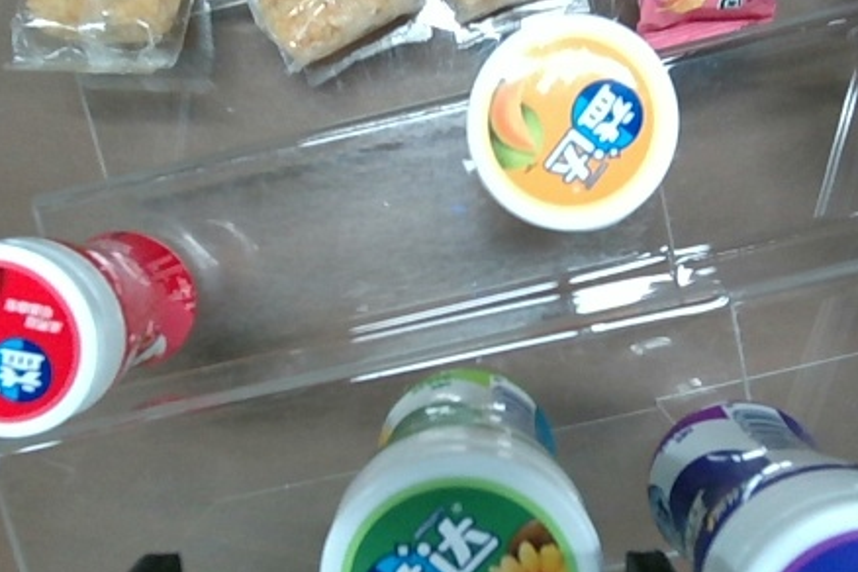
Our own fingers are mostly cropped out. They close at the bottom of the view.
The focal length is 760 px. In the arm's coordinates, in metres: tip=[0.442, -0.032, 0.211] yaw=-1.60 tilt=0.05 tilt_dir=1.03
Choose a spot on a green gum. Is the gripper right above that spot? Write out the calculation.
Green gum: at (459, 569)
Going straight down, the gripper lands at: (411, 560)
Gap right in the picture ≈ 0.010 m
Gap up in the picture ≈ 0.004 m
Picture right, in the arm's axes = (cos(yaw), sin(yaw)) = (cos(-1.60), sin(-1.60)) = (-0.029, -1.000)
Picture up, in the arm's axes = (-sin(yaw), cos(yaw)) = (1.000, -0.029)
Move = gap right × picture right + gap up × picture up = 0.010 × (-0.029, -1.000) + 0.004 × (1.000, -0.029) = (0.004, -0.010) m
Goal = tip + move = (0.442, -0.032) + (0.004, -0.010) = (0.446, -0.042) m
Distance to move = √(0.004² + (-0.010)²) = 0.011 m
Lined up (within 0.02 m)? 0.011 < 0.02, so yes
